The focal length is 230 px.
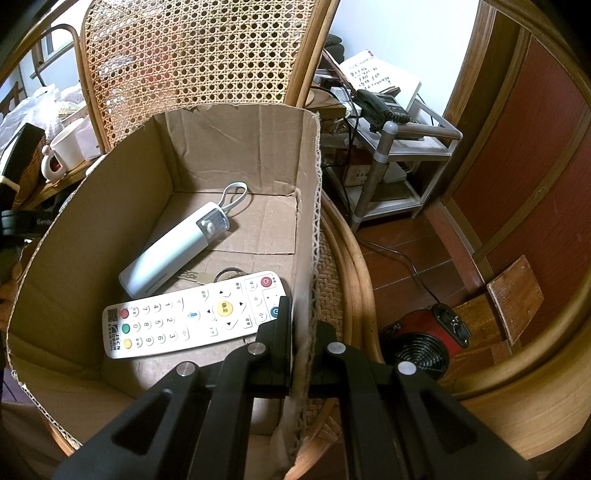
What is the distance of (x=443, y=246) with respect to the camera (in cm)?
81.1

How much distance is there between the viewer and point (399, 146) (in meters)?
0.53

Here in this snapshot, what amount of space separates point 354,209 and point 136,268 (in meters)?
0.70

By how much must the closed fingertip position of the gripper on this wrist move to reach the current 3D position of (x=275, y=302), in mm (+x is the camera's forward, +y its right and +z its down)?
(28, -14, 4)

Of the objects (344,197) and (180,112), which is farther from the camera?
(344,197)

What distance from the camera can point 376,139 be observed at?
1.724ft

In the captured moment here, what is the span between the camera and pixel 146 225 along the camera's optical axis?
196 millimetres

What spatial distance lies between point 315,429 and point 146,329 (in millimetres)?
142

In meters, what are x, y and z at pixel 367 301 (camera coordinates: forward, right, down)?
(0.185, 0.063, 0.048)

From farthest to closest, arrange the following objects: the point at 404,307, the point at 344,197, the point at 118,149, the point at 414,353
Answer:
the point at 344,197 → the point at 404,307 → the point at 414,353 → the point at 118,149

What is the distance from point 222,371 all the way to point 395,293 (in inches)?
28.93

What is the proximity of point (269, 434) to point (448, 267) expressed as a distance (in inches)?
35.60

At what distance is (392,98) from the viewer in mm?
625

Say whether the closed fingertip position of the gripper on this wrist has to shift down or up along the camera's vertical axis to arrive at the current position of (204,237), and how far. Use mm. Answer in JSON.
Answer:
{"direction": "up", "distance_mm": 43}

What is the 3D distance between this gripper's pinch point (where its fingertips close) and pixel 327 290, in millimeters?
70

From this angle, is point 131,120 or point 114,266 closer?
point 114,266

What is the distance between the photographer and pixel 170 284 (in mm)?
175

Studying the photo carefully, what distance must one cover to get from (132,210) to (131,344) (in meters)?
0.12

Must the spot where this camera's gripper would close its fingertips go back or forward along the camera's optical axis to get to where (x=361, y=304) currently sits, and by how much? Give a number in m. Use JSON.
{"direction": "forward", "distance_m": 0.056}

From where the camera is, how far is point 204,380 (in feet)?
0.22

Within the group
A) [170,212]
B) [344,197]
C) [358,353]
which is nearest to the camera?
[358,353]

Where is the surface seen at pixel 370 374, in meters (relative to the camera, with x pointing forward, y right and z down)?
(0.064, 0.025, 0.043)

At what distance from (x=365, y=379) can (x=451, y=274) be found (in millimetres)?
915

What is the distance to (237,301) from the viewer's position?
15.5cm

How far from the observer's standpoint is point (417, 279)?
0.72 m

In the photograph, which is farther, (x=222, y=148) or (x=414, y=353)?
(x=414, y=353)

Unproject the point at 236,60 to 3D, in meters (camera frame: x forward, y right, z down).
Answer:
(0.208, -0.072, -0.232)
